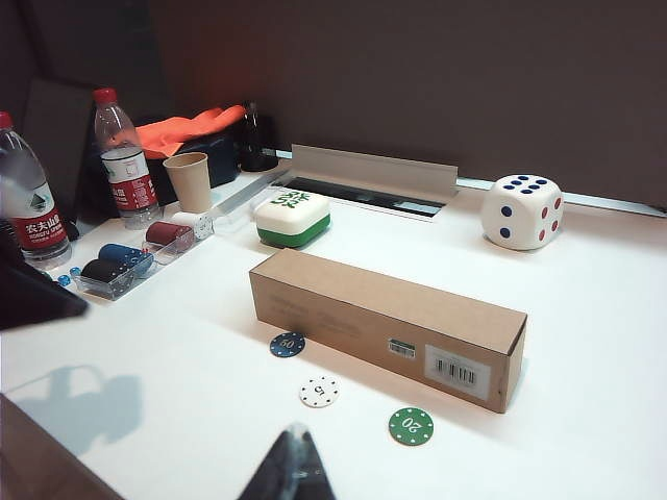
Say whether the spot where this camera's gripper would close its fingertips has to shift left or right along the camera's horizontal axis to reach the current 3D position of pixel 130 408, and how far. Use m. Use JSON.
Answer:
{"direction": "left", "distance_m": 0.192}

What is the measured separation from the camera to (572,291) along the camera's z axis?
562 mm

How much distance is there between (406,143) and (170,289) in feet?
1.596

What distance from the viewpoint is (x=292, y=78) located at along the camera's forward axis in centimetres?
93.8

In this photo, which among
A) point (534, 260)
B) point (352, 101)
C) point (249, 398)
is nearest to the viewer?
point (249, 398)

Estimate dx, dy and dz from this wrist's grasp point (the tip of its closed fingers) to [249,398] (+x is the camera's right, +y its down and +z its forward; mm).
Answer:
(-78, 108, 362)

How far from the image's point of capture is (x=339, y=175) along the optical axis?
938 mm

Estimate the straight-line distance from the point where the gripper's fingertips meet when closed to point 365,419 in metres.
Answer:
0.350

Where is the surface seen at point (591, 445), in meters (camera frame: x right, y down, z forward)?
(0.203, 0.159, 0.384)

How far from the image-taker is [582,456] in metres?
0.376

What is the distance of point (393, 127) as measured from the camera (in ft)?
2.843

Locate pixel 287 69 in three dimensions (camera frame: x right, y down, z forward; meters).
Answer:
(-0.103, -0.353, 0.935)

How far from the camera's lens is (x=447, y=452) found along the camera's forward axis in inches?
15.31

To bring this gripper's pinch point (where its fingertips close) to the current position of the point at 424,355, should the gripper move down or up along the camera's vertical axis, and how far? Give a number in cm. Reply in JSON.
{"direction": "down", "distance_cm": 6.2}

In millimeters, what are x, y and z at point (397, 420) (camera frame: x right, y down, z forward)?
(51, 152, 419)

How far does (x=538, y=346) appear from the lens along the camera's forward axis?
0.488m

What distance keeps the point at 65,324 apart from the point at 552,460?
0.556 metres

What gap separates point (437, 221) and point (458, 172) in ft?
0.457

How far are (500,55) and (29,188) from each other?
0.694 meters

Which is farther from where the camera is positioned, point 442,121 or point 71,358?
point 442,121

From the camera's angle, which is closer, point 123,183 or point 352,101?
point 123,183

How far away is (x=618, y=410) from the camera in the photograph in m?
0.410

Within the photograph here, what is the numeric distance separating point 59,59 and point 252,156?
2380 millimetres

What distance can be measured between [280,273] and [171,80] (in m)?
0.829

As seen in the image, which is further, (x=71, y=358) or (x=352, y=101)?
(x=352, y=101)

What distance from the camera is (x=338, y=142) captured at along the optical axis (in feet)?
3.136

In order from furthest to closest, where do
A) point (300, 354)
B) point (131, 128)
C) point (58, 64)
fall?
1. point (58, 64)
2. point (131, 128)
3. point (300, 354)
